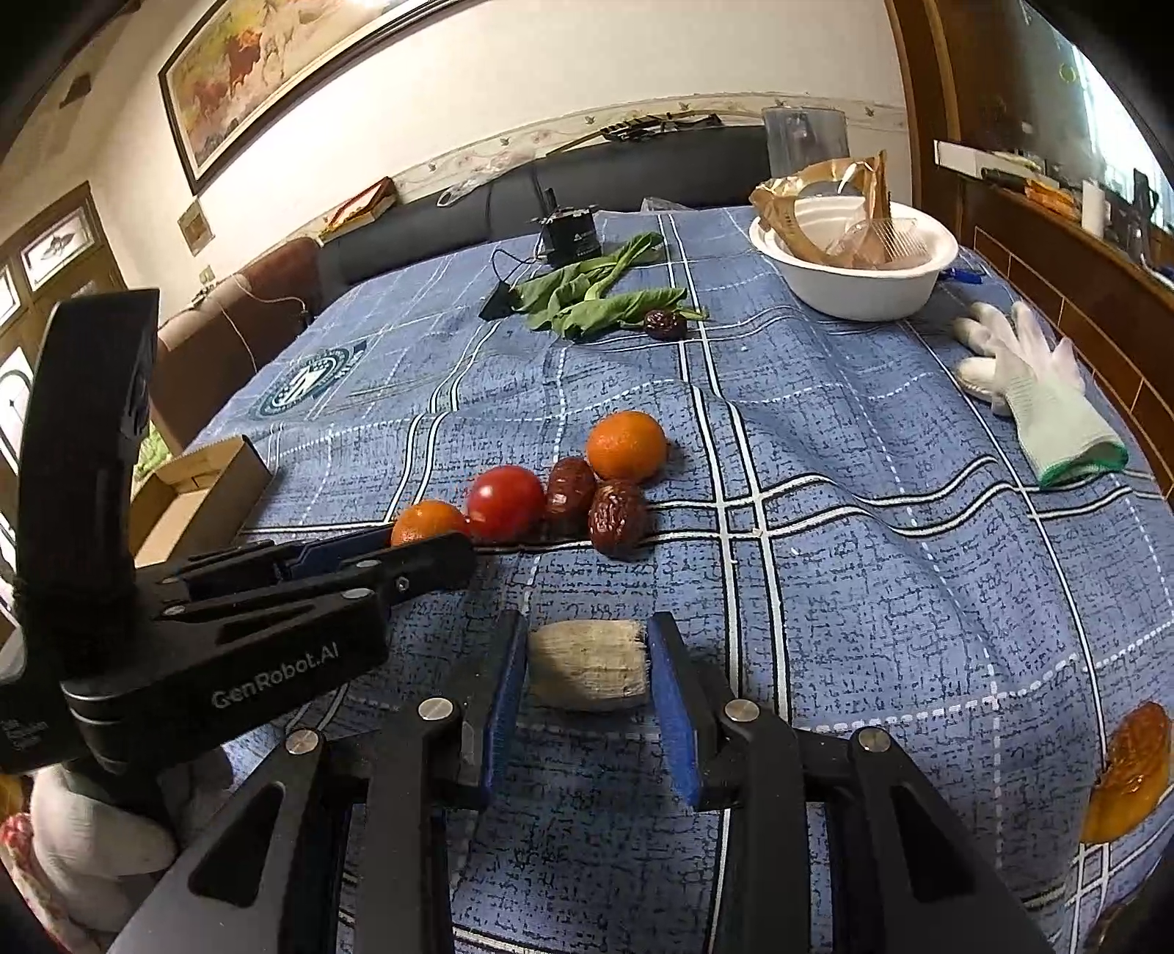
[INFO] distance between the white bowl at x=841, y=293 and the red tomato at x=507, y=498 (centimetres): 22.6
[INFO] sensor-to-cardboard tray distance (centimetres): 22.7
[INFO] breadth of the red tomato (centimetres): 3.0
[INFO] the red tomato z-depth (centimetres): 17.0
